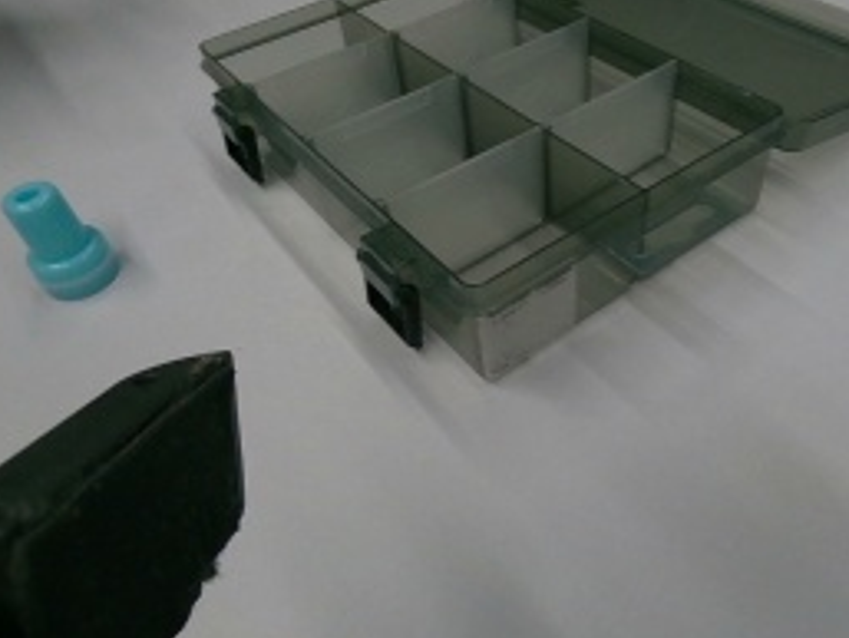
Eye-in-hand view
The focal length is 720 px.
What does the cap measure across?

0.9 inches

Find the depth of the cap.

9.6 inches

